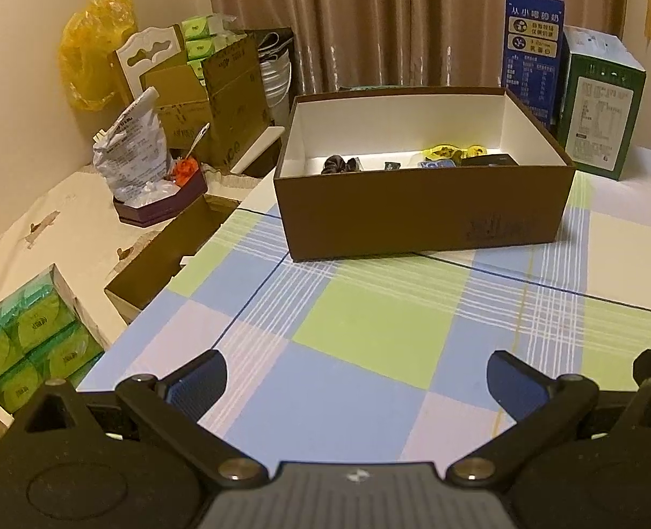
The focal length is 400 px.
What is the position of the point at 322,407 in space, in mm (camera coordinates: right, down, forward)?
(-4, 126, 338)

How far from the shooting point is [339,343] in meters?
0.388

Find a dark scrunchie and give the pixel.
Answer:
(341,164)

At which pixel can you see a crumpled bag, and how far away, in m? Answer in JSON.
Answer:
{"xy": [133, 150], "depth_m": 1.077}

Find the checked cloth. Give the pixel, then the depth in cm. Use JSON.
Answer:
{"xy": [372, 322], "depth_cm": 40.2}

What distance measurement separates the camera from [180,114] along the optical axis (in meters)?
1.161

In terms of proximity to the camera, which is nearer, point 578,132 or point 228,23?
point 578,132

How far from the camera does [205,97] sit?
1108 mm

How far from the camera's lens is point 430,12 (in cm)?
125.5

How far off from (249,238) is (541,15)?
518mm

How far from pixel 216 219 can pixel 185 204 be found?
0.220 m

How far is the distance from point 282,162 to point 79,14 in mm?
1378

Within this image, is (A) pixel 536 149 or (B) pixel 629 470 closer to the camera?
(B) pixel 629 470

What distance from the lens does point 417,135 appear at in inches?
23.67

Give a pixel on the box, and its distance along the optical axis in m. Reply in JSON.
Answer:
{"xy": [426, 215], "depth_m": 0.422}

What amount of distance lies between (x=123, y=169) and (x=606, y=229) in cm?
118.2

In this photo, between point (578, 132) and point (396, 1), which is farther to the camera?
point (396, 1)

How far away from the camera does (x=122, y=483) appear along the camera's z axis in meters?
0.053

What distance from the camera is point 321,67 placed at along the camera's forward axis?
1.610 metres

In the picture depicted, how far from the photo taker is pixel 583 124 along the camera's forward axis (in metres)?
0.493

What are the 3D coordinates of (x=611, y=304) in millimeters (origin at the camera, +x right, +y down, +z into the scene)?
(319, 48, 365)

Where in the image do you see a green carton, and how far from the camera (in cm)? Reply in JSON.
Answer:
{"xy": [603, 113], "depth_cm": 46.2}

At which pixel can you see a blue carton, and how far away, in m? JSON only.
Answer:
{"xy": [533, 53], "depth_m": 0.471}
